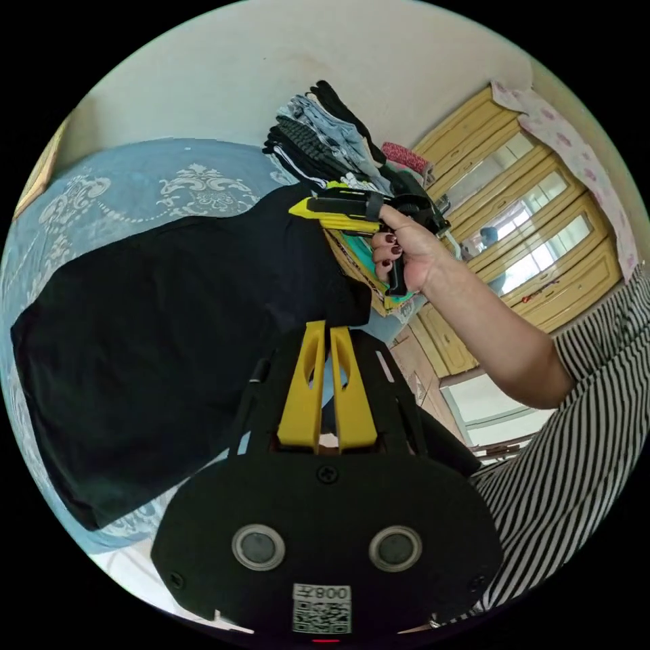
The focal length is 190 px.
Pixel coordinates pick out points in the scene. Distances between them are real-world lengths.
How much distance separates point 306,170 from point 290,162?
12.9cm

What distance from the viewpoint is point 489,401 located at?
1677 mm

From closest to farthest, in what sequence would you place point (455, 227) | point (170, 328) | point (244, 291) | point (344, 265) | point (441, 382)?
point (170, 328) → point (244, 291) → point (344, 265) → point (455, 227) → point (441, 382)

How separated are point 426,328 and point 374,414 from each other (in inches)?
91.89

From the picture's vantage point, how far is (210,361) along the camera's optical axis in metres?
0.29

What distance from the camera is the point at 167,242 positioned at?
309 millimetres

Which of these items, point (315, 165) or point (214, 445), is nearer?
point (214, 445)

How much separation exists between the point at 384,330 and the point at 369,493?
1.965ft

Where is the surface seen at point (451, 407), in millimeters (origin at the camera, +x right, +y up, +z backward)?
(1601, -993, -2022)

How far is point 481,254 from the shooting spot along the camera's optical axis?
146.5 centimetres

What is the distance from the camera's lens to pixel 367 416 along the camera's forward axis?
69 mm

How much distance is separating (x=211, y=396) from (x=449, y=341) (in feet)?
7.71

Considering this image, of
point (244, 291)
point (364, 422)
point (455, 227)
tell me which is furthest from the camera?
point (455, 227)

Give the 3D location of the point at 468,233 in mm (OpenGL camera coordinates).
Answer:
(1385, 954, -1400)

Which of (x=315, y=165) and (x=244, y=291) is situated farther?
(x=315, y=165)

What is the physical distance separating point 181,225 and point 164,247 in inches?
3.44

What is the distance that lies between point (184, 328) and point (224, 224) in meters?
0.29

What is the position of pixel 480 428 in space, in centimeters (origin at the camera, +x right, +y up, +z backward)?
(199.5, -127.6, -178.2)

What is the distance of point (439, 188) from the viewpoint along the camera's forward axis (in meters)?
1.38

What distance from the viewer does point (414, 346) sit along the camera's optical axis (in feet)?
6.83

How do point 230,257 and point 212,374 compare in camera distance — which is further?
point 230,257

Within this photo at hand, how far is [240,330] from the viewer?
0.34 meters

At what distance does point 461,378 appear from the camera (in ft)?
6.20
